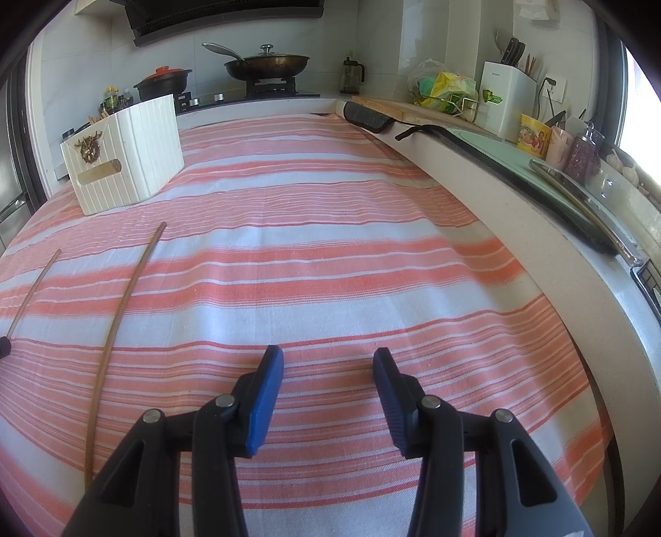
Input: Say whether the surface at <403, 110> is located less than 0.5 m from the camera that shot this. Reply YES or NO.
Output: YES
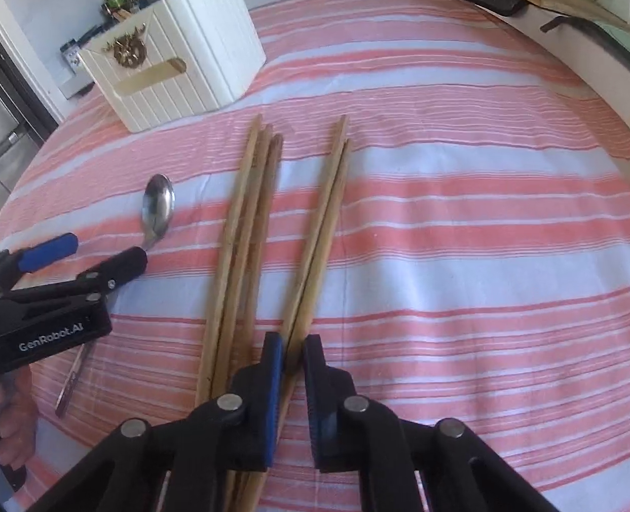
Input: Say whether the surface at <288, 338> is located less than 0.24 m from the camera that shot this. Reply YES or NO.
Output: YES
